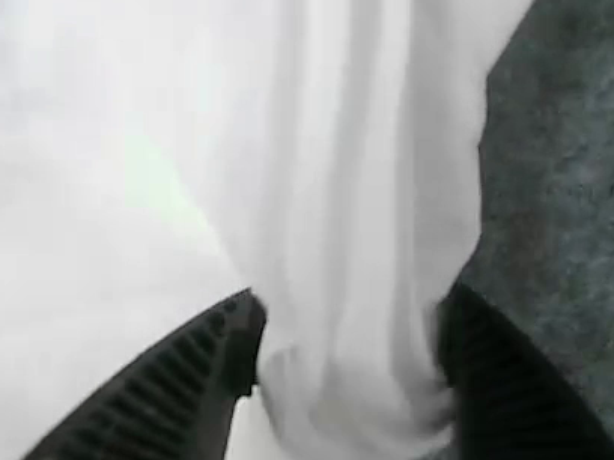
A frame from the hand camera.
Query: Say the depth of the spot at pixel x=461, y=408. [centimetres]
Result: 10.0 cm.
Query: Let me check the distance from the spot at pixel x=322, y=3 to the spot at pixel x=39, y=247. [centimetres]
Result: 7.9 cm.
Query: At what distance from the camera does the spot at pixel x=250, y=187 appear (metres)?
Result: 0.134 m.
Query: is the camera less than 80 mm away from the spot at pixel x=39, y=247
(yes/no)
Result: No.
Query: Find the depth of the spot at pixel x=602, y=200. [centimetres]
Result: 14.0 cm.
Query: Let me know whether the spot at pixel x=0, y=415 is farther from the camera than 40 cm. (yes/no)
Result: No.
